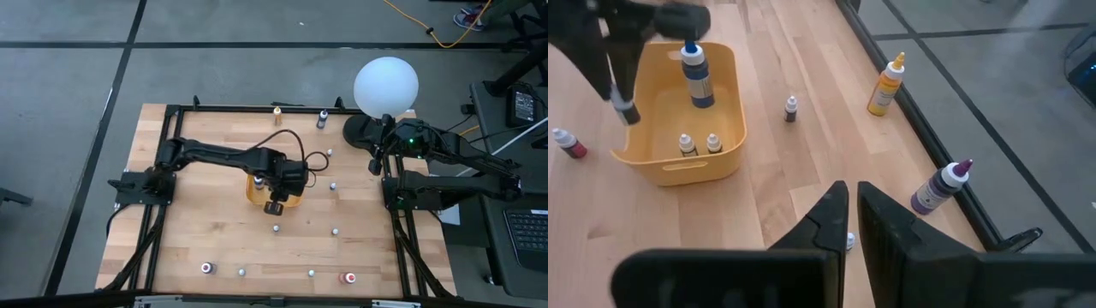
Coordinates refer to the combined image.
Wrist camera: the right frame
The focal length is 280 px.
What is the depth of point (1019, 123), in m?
1.811
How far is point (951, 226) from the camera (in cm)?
39.2
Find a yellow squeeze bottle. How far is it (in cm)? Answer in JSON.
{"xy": [888, 85], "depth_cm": 44.1}
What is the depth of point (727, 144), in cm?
40.5
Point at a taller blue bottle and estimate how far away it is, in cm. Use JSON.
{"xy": [698, 75], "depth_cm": 38.7}
